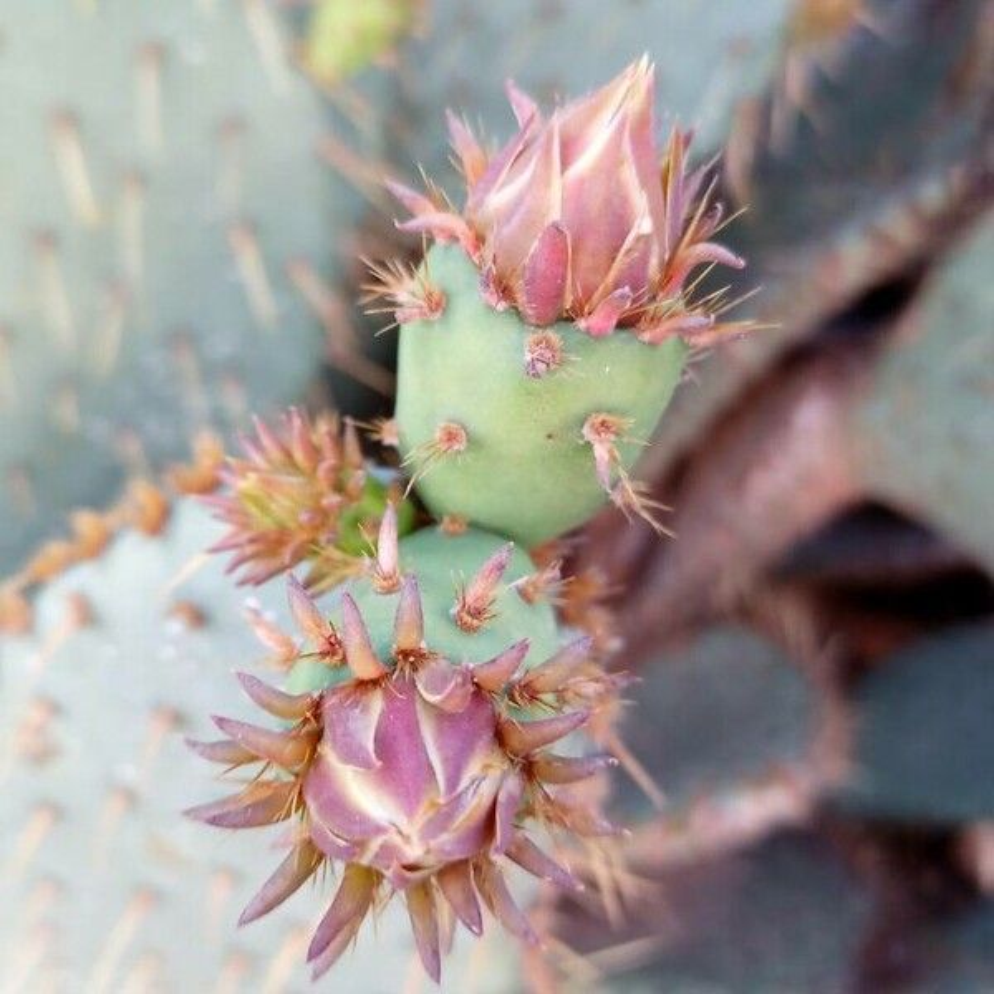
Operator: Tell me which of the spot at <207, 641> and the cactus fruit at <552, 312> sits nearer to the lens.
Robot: cactus fruit at <552, 312>
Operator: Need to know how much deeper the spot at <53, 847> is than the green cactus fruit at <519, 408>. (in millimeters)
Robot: 108
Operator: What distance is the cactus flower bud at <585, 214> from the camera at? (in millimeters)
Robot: 213
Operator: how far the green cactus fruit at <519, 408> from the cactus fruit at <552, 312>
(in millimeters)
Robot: 13
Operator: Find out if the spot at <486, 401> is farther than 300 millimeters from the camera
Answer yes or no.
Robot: no
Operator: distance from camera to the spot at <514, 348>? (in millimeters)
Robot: 222
